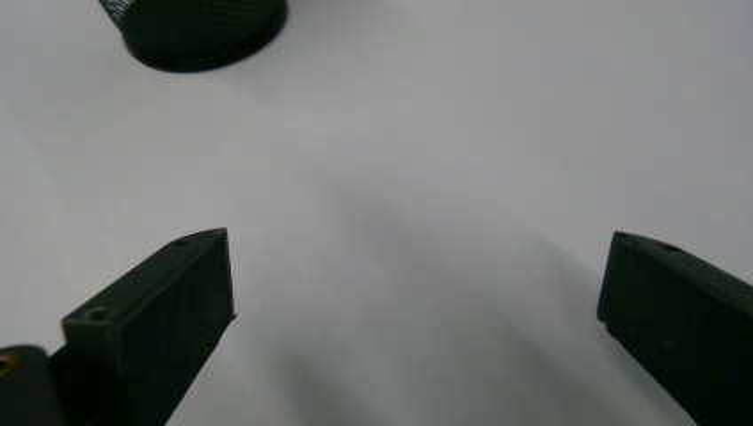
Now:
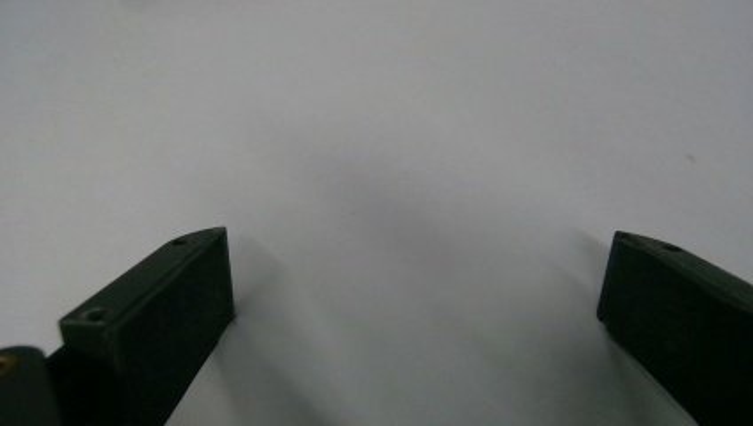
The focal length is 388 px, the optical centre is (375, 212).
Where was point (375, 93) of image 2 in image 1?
[485, 199]
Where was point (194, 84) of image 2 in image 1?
[319, 178]
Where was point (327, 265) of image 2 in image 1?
[447, 372]
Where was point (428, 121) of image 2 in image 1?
[537, 232]
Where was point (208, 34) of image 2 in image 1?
[330, 130]
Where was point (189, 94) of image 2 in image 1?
[315, 189]
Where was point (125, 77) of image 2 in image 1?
[259, 167]
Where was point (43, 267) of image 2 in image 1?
hidden
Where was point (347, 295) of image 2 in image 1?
[467, 405]
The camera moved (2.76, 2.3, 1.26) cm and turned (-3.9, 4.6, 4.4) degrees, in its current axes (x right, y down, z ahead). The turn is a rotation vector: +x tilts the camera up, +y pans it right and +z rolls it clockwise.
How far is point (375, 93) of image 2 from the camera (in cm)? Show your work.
Same point in image 1: (485, 199)
Lens distortion: small
Without the rotation = (485, 199) rotated by (3.9, -4.6, -4.4) degrees = (450, 166)
Parallax in x = 450 - 375 = 75 px
Pixels from centre = 450 - 375 = 75 px
Depth = (focal length · move right - pixels from centre · move ahead) / parallax = (388 · 2.76 - 75 · 1.26) / 75 = (1070.88 - 94.5) / 75 = 976.38 / 75 = 13.0 cm
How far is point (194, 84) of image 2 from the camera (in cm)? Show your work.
Same point in image 1: (319, 178)
Lens distortion: small
Without the rotation = (319, 178) rotated by (3.9, -4.6, -4.4) degrees = (283, 156)
Parallax in x = 283 - 194 = 89 px
Pixels from centre = 283 - 375 = -92 px
Depth = (focal length · move right - pixels from centre · move ahead) / parallax = (388 · 2.76 - (-92) · 1.26) / 89 = (1070.88 - (-115.92)) / 89 = 1186.8 / 89 = 13.3 cm
